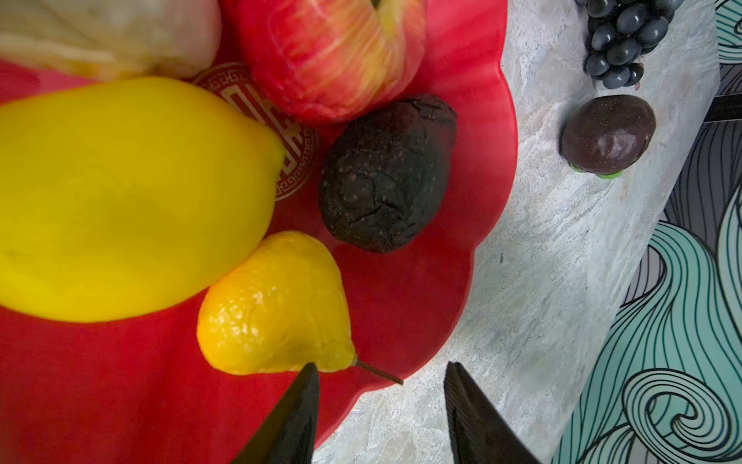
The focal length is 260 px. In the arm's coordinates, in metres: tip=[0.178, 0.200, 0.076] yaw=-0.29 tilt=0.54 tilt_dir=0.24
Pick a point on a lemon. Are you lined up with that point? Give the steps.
Lemon: at (140, 171)
Where the gripper would land: (359, 348)
Gap right in the picture ≈ -0.059 m
Gap up in the picture ≈ 0.069 m
Picture right, in the arm's axes = (cos(yaw), sin(yaw)) = (cos(-0.29), sin(-0.29)) = (0.958, -0.286)
Picture up, in the arm's axes = (-sin(yaw), cos(yaw)) = (0.286, 0.958)
Move = gap right · picture right + gap up · picture up = -0.059 · (0.958, -0.286) + 0.069 · (0.286, 0.958) = (-0.037, 0.083) m
Goal = tip + move = (0.178, 0.200) + (-0.037, 0.083) = (0.141, 0.283) m
Length of the move = √((-0.037)² + 0.083²) = 0.091 m
Lined up (within 0.02 m)? 0.091 ≥ 0.02, so no
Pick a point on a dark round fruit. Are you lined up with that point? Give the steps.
Dark round fruit: at (609, 132)
Where the gripper would land: (359, 348)
Gap right in the picture ≈ 0.223 m
Gap up in the picture ≈ 0.097 m
Picture right, in the arm's axes = (cos(yaw), sin(yaw)) = (cos(-0.29), sin(-0.29)) = (0.958, -0.286)
Picture up, in the arm's axes = (-sin(yaw), cos(yaw)) = (0.286, 0.958)
Move = gap right · picture right + gap up · picture up = 0.223 · (0.958, -0.286) + 0.097 · (0.286, 0.958) = (0.241, 0.029) m
Goal = tip + move = (0.178, 0.200) + (0.241, 0.029) = (0.419, 0.229) m
Length of the move = √(0.241² + 0.029²) = 0.243 m
Lined up (within 0.02 m)? 0.243 ≥ 0.02, so no
